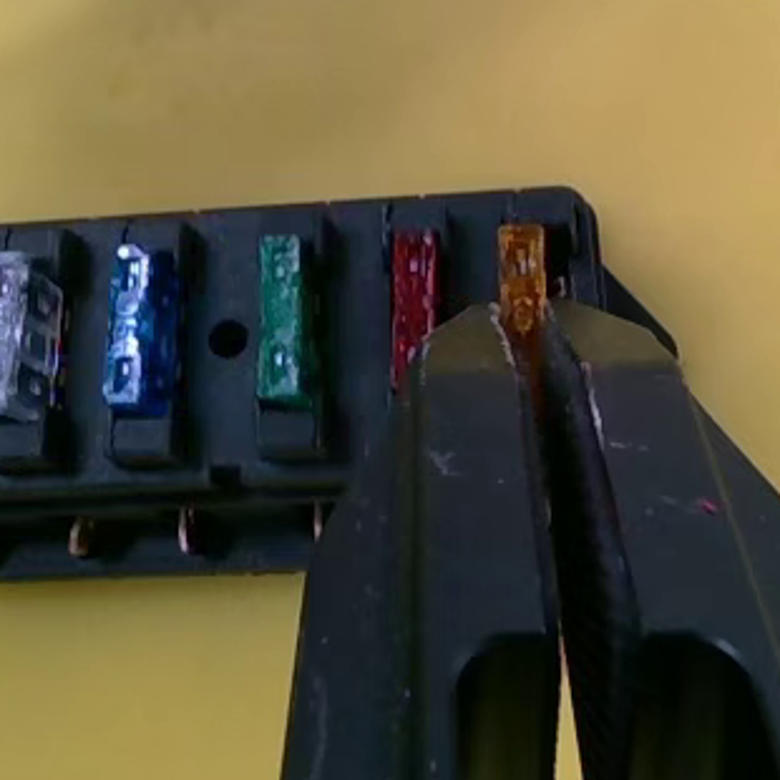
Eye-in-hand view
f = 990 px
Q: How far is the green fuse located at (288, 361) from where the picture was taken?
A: About 4.9 inches.
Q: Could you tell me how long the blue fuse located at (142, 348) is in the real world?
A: About 0.9 inches.
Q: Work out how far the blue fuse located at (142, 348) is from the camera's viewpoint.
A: About 4.9 inches.
